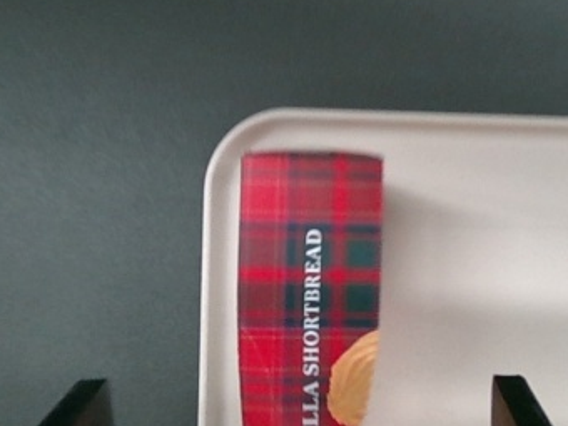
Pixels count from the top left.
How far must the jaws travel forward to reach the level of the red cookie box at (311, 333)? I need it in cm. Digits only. 1.3
